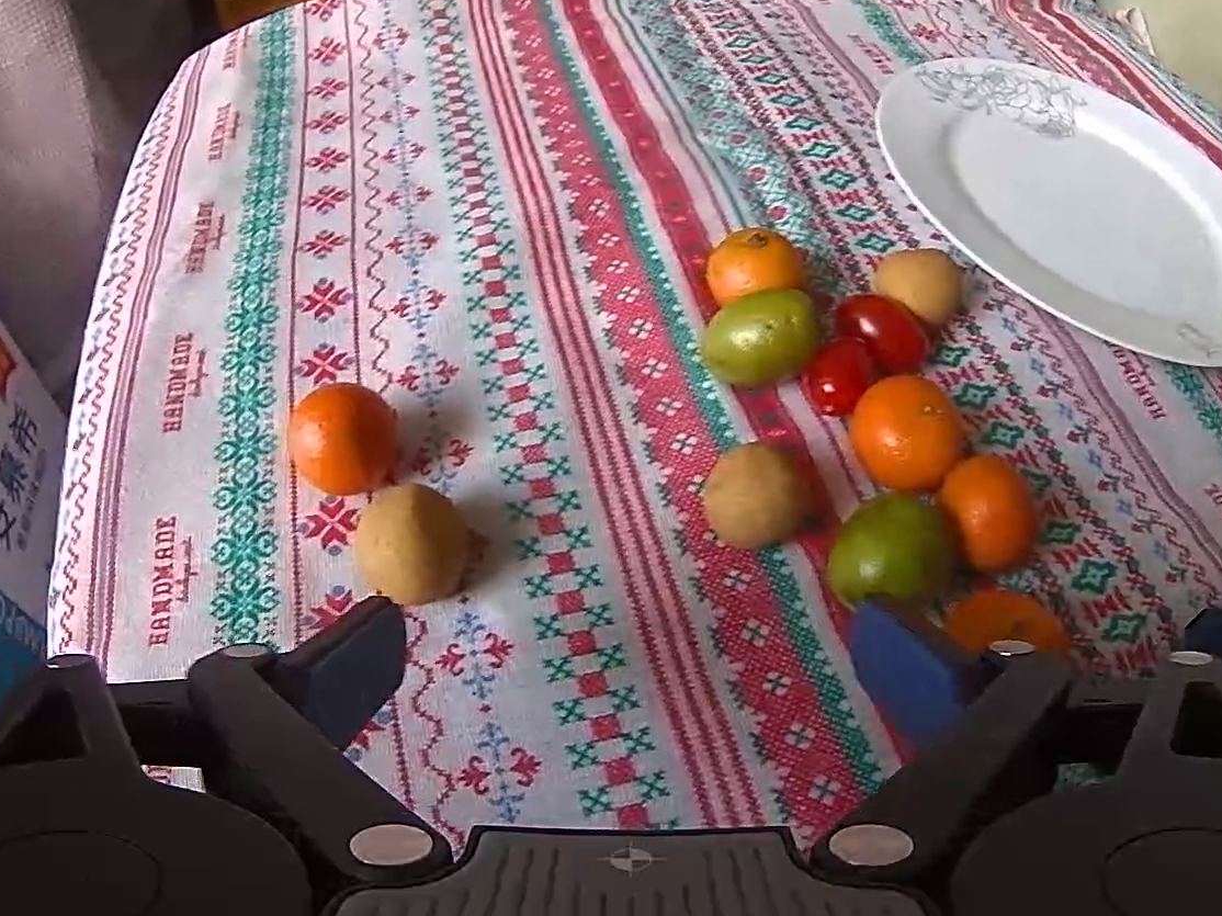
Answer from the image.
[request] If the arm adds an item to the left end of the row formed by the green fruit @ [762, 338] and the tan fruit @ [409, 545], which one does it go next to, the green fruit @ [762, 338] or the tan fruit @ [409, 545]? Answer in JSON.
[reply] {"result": "the tan fruit"}
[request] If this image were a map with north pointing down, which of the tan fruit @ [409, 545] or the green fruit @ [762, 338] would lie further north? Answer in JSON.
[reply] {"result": "the tan fruit"}
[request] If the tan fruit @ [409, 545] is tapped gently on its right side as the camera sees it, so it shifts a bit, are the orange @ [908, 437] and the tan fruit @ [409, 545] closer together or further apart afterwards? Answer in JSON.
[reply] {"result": "further apart"}
